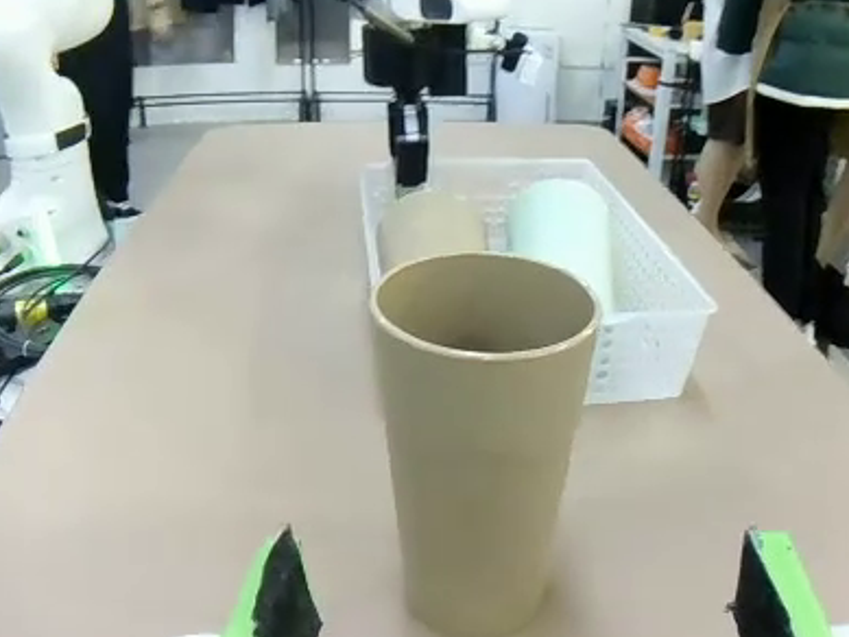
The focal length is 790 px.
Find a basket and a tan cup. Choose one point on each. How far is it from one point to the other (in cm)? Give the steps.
Basket: at (651, 339), depth ≈ 48.3 cm
Tan cup: at (476, 454), depth ≈ 28.2 cm
Difference in the image plane ≈ 10.2 cm
Depth difference = 48.3 - 28.2 = 20.1 cm
Total distance = √(difference in the image plane² + depth difference²) = √(10.2² + 20.1²) = 22.5 cm
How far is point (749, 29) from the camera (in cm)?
202.4
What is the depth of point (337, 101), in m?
3.927
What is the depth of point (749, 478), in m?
0.455
